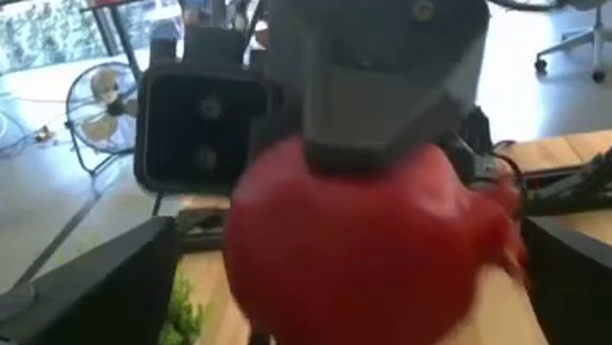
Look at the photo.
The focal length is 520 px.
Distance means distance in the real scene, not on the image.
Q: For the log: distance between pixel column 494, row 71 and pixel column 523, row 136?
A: Just about 3.0 ft.
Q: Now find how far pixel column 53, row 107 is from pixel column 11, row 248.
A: Roughly 5.9 ft.
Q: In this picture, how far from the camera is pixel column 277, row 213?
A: 0.3 ft, roughly.
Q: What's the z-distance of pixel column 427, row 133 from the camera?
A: It's about 0.3 ft away.
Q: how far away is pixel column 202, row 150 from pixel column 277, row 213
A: Looks like 0.3 ft.
